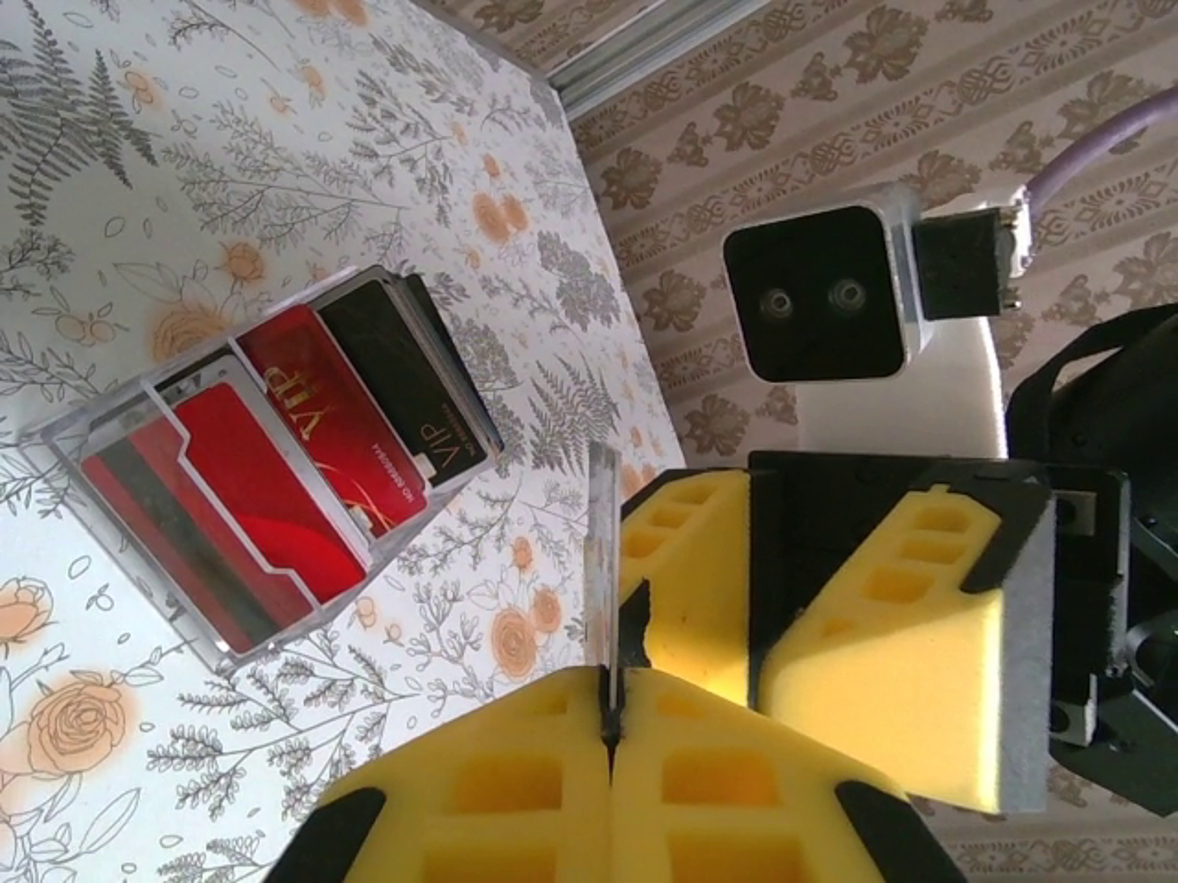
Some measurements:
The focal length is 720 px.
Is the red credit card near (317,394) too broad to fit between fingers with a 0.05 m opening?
No.
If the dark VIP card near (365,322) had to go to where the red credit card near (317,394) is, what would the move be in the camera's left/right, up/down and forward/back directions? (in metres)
Left by 0.014 m / down by 0.029 m / back by 0.013 m.
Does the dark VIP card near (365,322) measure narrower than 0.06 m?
Yes.
